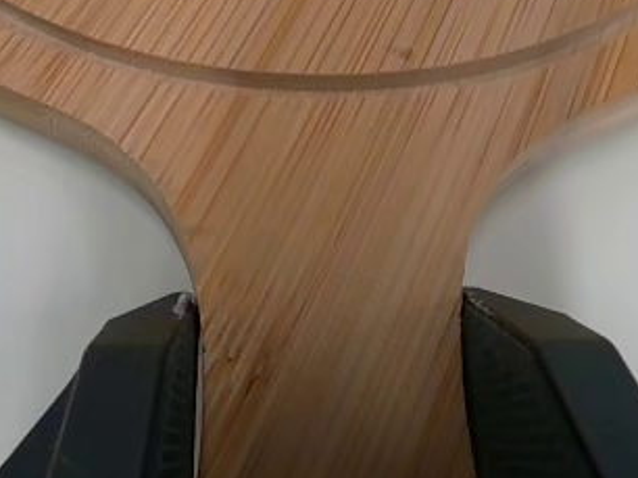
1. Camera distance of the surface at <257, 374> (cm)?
9.4 centimeters, roughly.
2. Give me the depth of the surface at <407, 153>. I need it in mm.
Roughly 106 millimeters from the viewpoint.
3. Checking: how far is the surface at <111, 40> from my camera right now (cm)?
11.1 centimeters, roughly.
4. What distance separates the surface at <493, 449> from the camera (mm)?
Around 85 millimeters.
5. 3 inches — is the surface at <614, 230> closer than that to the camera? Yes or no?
no
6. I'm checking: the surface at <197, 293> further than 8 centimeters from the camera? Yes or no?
yes
